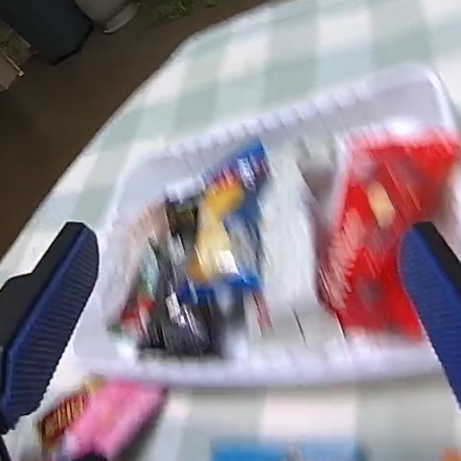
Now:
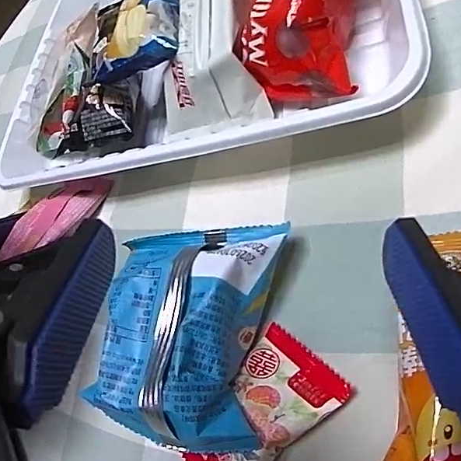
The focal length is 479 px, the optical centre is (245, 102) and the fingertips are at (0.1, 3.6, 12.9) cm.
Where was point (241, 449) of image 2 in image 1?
out of view
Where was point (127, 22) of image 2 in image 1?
[211, 250]
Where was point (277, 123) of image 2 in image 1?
[354, 369]
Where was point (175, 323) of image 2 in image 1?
out of view
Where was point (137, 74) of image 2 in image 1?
[217, 293]
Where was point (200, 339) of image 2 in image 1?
out of view
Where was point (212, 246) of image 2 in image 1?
out of view
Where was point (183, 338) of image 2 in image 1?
out of view
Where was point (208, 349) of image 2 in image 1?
out of view
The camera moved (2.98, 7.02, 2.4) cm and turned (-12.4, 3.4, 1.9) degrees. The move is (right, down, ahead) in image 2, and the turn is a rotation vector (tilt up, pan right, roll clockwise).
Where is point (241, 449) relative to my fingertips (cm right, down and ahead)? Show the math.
Same point in image 1: out of view, so can't triangulate
Estimated depth ~ 13.8 cm
Right of the camera ~ -0.1 cm
Down from the camera ~ 12.4 cm
Offset = (right, down, depth) - fingertips = (-0.1, 12.4, 13.8) - (0.1, 3.6, 12.9) = (-0.2, 8.8, 0.9) cm
Would closing now pinch that exact spot? no
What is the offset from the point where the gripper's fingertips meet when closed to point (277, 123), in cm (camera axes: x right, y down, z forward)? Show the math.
Same point in image 1: (354, 369)
Lens distortion: too large to triangulate
Estimated depth ~ 19.5 cm
Right of the camera = (x - centre x) * depth / focal length = (277 - 245) * 19.5 / 479 = 1.3 cm
Down from the camera = (y - centre y) * depth / focal length = (123 - 102) * 19.5 / 479 = 0.9 cm
Offset = (right, down, depth) - fingertips = (1.3, 0.9, 19.5) - (0.1, 3.6, 12.9) = (1.2, -2.7, 6.6) cm
Would closing now pinch that exact spot? no
